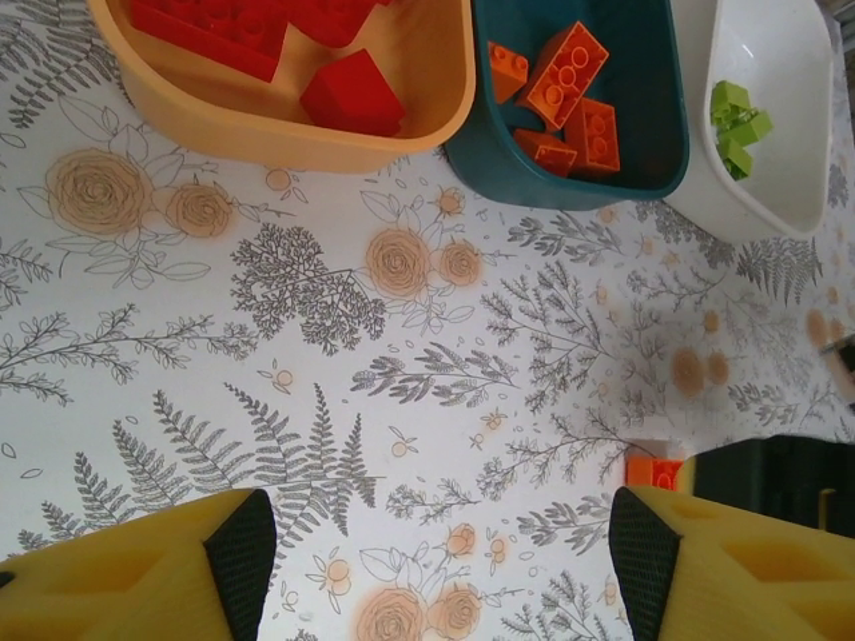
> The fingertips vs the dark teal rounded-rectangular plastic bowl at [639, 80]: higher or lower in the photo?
The fingertips are lower in the photo.
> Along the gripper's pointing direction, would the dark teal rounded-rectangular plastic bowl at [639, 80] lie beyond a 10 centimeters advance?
yep
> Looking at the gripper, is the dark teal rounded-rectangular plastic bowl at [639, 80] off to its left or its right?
Looks like right.
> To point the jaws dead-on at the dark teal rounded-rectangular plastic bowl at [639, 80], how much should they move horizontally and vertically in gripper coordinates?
It's 14.5 centimeters right and 6.6 centimeters up.
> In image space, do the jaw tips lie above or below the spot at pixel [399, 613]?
In the image, the jaw tips are above the spot at pixel [399, 613].
